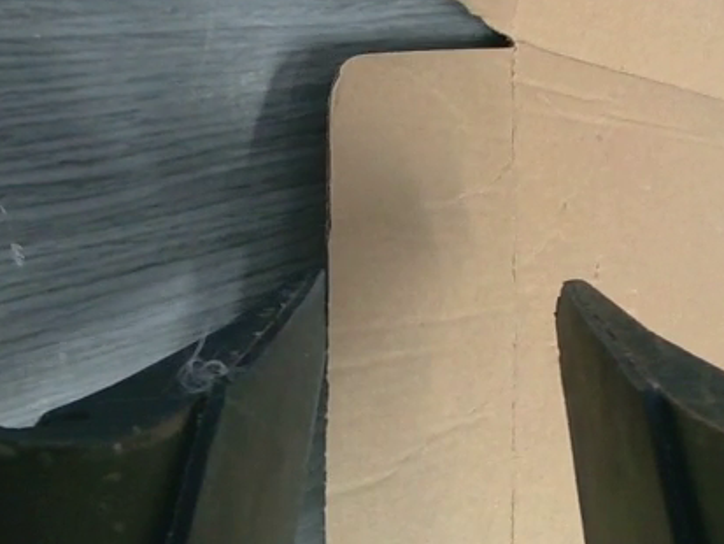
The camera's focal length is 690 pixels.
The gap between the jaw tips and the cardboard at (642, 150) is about 116 mm.
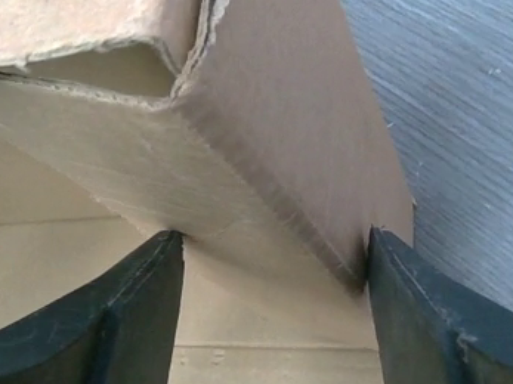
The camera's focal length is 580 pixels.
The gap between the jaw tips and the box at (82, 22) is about 83 mm.
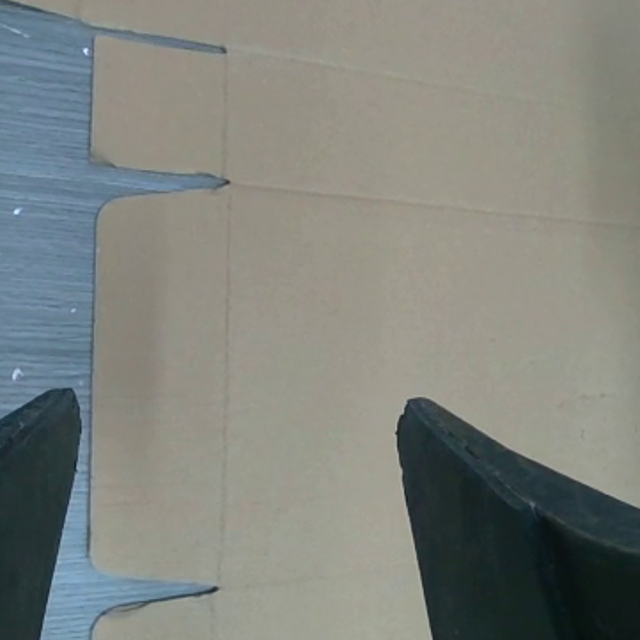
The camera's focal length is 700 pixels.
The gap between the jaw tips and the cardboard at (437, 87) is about 257 mm.
